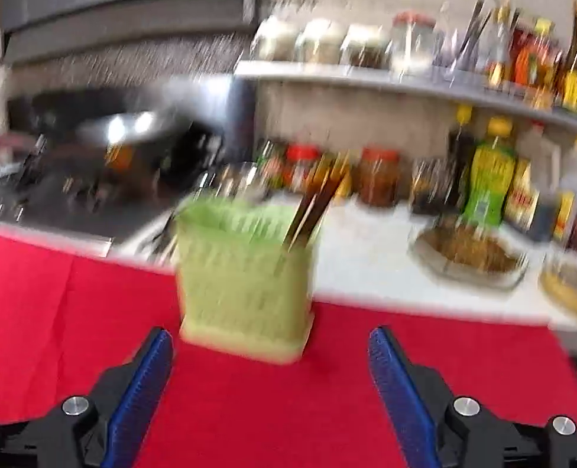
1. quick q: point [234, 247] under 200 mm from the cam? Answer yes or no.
No
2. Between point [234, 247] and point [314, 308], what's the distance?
Approx. 168 mm
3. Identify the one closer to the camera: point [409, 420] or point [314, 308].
Point [409, 420]
